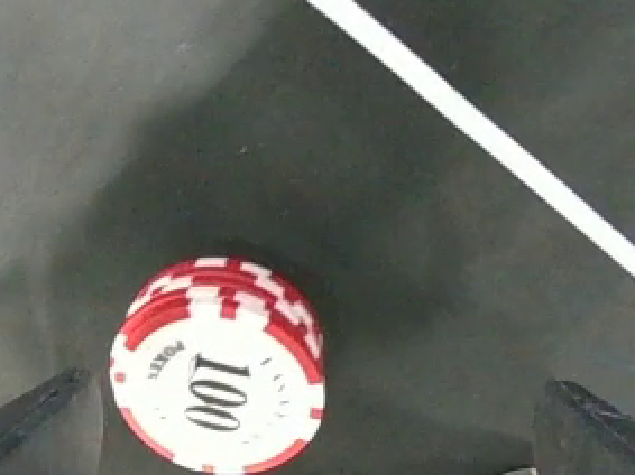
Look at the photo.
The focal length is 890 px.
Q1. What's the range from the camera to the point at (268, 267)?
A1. About 17.1 cm

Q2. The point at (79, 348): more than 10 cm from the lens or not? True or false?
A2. True

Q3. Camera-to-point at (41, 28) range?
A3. About 15.3 cm

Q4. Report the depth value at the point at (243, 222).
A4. About 16.7 cm

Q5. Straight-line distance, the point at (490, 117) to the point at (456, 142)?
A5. About 0.7 cm

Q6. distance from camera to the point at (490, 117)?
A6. About 15.3 cm

